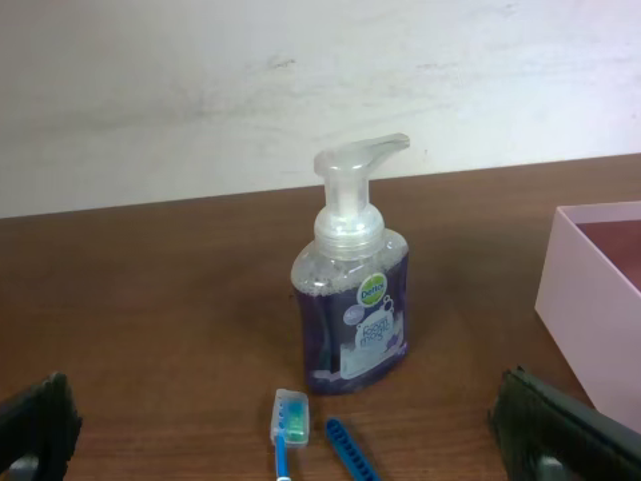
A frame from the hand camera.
Operator: Roughly how far is the surface at (501, 281) from the surface at (488, 161) in the actual scene in mm? Leave out the unit.
Robot: 274
Operator: Less than 200 millimeters from the camera: is that where the surface at (7, 281) is?
Robot: no
Operator: Which one is more in the foreground, the surface at (148, 78) or the surface at (506, 340)?
Robot: surface at (506, 340)
